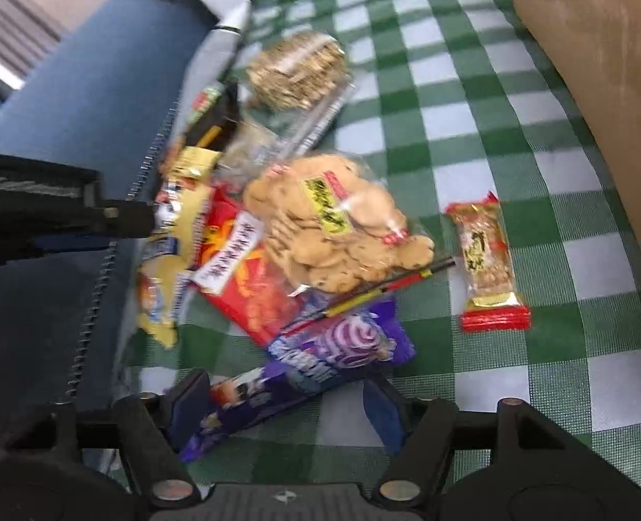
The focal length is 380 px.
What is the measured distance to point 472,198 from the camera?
0.194 meters

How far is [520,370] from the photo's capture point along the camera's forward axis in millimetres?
144

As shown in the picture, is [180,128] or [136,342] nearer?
[136,342]

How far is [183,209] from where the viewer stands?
209 millimetres

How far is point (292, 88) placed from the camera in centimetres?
27.1

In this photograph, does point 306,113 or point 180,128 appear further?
point 180,128

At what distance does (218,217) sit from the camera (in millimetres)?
240

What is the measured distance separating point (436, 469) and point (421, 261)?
12.1 cm

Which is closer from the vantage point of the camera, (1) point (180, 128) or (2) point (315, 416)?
(2) point (315, 416)

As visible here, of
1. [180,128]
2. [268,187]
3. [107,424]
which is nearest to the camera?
[107,424]

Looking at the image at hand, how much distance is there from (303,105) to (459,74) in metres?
0.119

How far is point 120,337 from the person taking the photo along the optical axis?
25.0cm

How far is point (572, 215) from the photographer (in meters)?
0.165

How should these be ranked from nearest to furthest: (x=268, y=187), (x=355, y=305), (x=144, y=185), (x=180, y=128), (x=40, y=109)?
(x=355, y=305) < (x=268, y=187) < (x=40, y=109) < (x=144, y=185) < (x=180, y=128)

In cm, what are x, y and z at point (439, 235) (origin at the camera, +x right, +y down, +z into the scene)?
(6.2, -1.3, 19.2)

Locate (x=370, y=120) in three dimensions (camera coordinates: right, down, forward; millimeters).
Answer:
(36, -98, 256)

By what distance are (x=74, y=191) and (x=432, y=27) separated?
0.307 meters

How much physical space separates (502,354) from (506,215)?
72 millimetres

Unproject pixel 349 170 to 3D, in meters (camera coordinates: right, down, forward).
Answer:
(0.016, -0.047, 0.198)

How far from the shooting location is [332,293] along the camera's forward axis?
0.186 metres

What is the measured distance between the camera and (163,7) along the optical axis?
0.339m

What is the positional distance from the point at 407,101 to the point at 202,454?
255mm

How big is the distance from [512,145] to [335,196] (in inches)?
4.45
